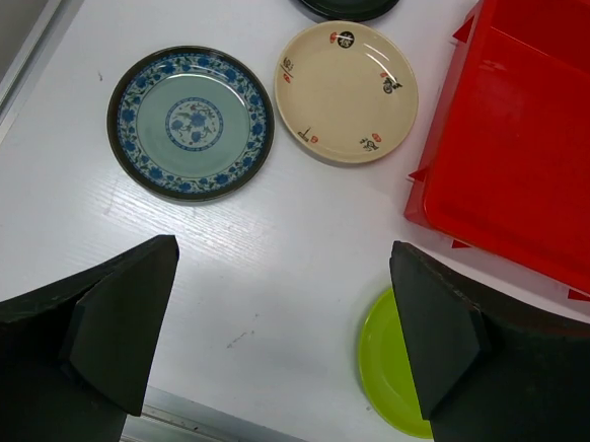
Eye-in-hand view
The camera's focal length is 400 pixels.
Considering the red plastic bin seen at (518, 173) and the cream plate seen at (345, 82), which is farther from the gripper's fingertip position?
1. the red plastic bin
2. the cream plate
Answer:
1. the red plastic bin
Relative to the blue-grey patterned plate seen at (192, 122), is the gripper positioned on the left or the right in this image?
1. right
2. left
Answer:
1. right
